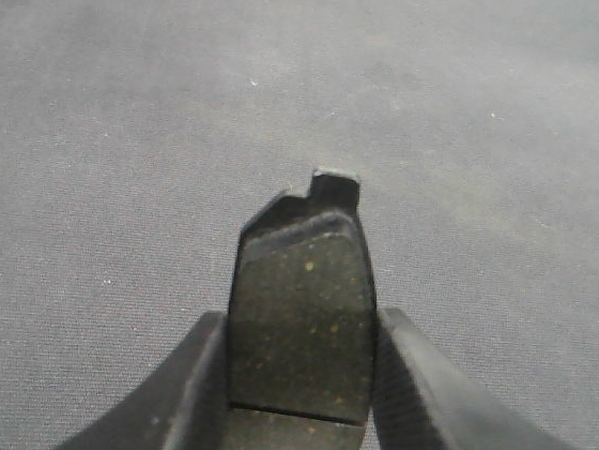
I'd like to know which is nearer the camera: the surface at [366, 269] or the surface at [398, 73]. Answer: surface at [366, 269]
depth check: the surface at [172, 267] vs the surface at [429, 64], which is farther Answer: surface at [429, 64]
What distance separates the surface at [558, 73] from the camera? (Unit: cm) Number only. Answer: 70.0
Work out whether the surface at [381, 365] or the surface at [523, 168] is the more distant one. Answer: surface at [523, 168]
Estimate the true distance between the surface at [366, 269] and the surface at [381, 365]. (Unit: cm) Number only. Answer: 2.0
